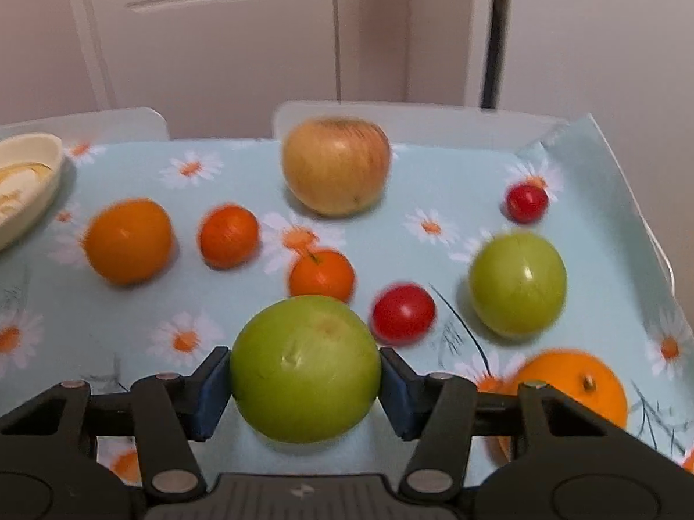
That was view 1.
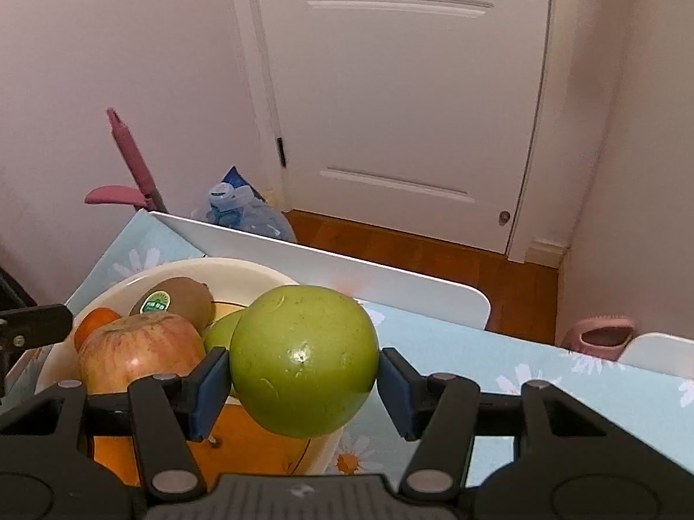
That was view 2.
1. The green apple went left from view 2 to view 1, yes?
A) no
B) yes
A) no
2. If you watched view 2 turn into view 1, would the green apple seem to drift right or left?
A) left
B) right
B) right
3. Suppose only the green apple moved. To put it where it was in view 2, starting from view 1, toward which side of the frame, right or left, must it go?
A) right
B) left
B) left
